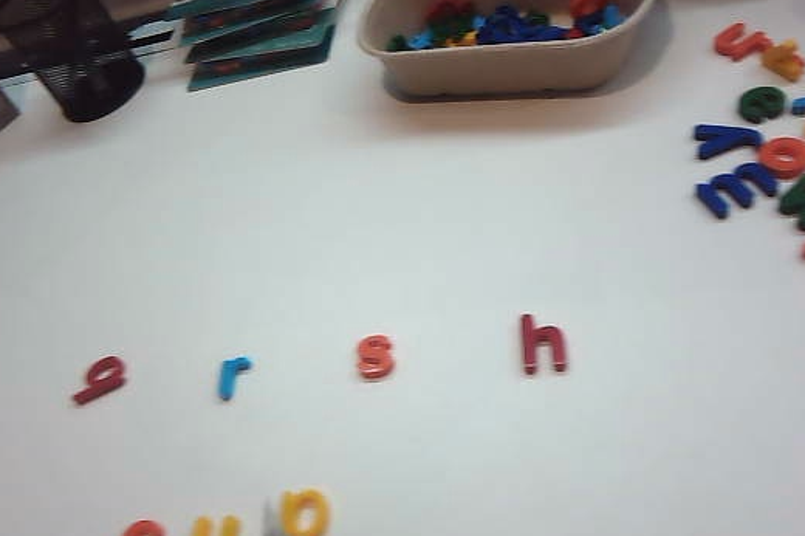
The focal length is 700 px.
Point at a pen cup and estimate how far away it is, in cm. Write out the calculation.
Location: (56, 22)
Edges: (35, 74), (107, 13)
Span in the image = sqrt((107 - 35)**2 + (74 - 13)**2) = 94 px
Actual span ~ 8.0 cm
Distance = focal length * actual span / span in the image = 700 * 8.0 / 94 = 59.6 cm
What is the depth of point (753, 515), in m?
0.272
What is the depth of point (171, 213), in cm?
50.4
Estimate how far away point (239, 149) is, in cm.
52.6
